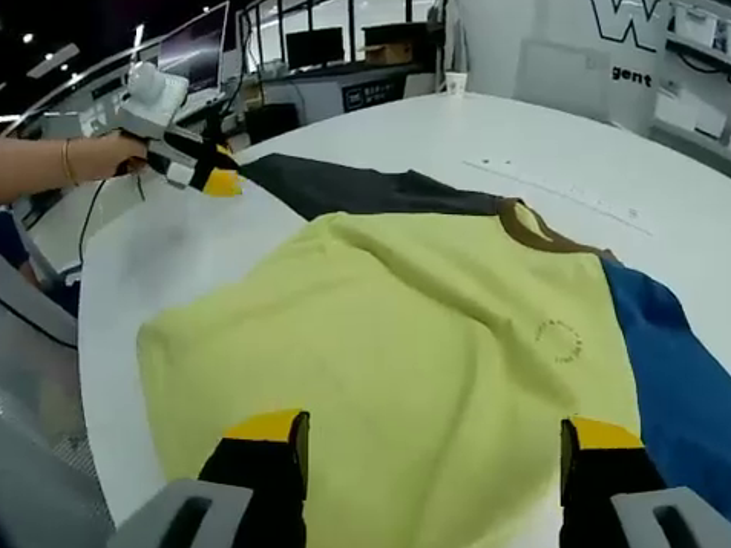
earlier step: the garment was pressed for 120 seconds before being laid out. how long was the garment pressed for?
120 seconds

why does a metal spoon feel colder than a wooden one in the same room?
metal conducts heat away from your hand faster than wood does.

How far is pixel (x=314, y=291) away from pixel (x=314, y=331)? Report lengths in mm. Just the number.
42

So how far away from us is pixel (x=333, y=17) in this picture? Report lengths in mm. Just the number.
3505

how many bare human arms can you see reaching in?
there's one, coming in from the left.

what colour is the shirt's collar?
brown

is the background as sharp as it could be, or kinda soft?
it's kinda soft, with the far background looking a bit blurry.

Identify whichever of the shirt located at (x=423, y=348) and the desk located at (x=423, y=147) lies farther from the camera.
desk

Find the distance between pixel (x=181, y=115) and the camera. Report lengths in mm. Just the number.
572

